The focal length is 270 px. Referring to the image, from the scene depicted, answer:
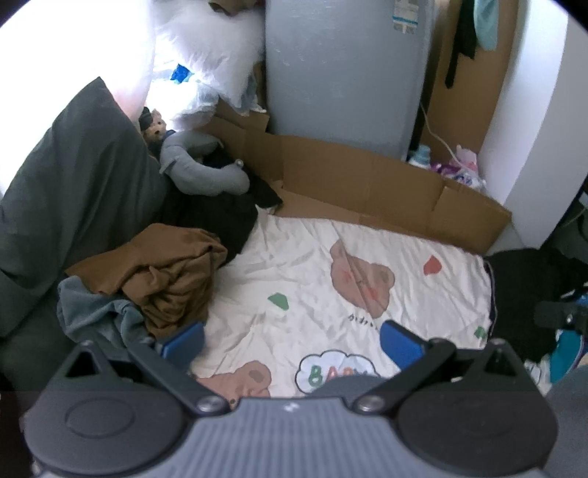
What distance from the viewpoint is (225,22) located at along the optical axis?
0.532 m

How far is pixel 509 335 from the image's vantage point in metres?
0.505

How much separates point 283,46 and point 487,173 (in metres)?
0.732

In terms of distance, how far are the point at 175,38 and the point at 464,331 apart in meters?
1.112

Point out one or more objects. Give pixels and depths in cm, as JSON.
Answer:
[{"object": "brown garment", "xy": [165, 279], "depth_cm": 49.0}, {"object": "bear-print sheet", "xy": [330, 264], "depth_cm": 69.9}, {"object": "dark pillow", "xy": [66, 191], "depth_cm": 42.7}, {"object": "grey-blue garment", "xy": [95, 312], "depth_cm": 40.0}]

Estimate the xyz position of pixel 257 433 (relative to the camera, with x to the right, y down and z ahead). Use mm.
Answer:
(-8, 37, 45)

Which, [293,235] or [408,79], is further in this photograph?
[293,235]

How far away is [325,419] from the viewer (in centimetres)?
5.0

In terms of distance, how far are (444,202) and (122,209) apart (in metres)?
0.864

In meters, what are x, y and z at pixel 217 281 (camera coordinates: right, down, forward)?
(-0.196, 0.078, 0.642)

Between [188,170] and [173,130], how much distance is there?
199 mm

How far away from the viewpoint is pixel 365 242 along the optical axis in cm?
75.6

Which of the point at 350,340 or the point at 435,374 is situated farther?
the point at 350,340

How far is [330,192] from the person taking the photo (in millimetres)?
859

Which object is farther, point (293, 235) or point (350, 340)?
point (293, 235)

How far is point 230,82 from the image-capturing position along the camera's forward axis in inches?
24.93

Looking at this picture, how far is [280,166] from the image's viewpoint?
2.821 ft

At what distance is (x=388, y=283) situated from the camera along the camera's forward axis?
66.5 centimetres
